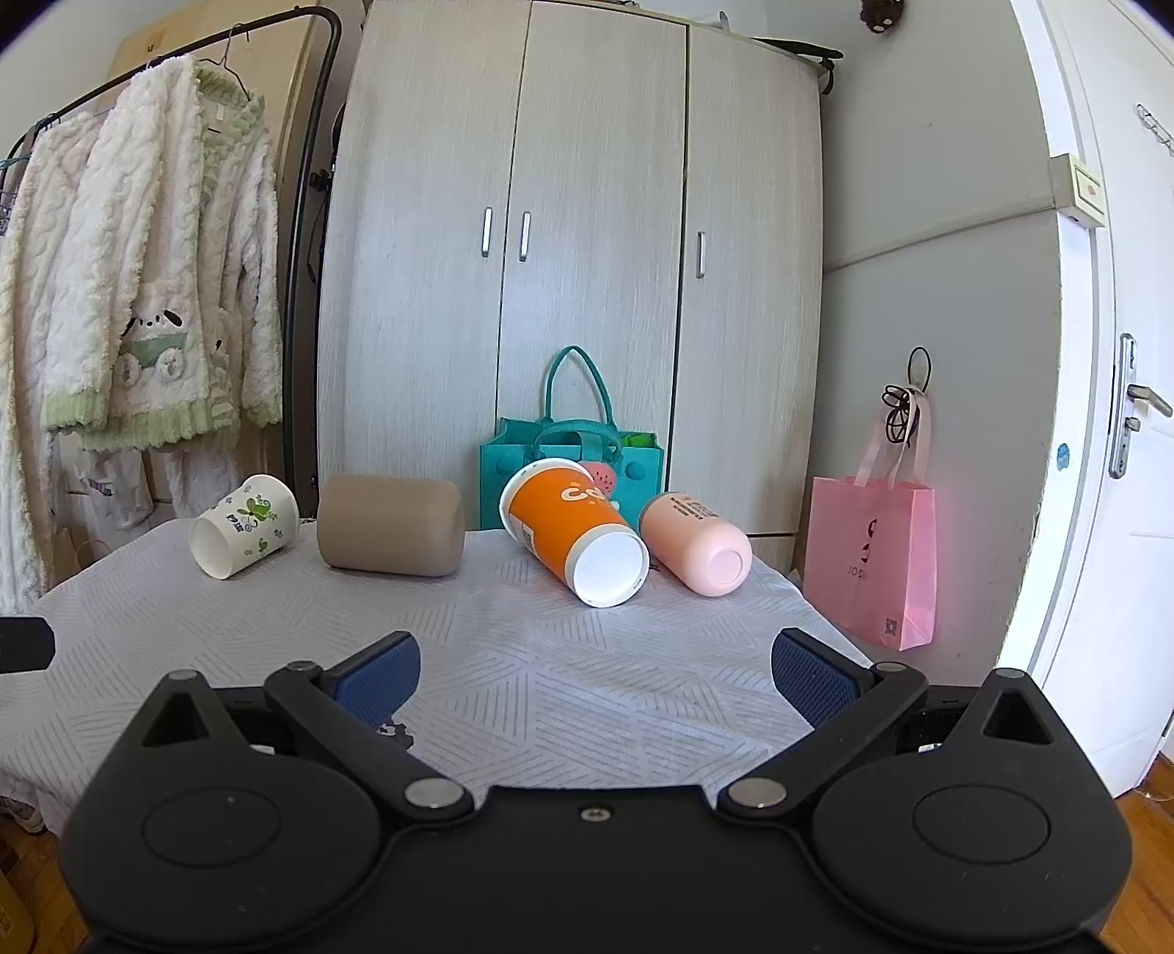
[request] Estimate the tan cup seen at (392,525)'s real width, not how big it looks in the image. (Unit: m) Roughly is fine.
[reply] 0.07
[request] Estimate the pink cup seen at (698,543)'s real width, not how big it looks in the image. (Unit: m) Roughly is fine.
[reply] 0.06
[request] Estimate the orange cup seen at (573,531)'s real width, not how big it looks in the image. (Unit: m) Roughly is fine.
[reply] 0.07
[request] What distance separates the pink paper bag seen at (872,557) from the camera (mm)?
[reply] 832
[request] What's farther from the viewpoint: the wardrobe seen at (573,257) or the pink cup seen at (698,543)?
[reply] wardrobe
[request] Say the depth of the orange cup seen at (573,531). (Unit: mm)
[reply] 378
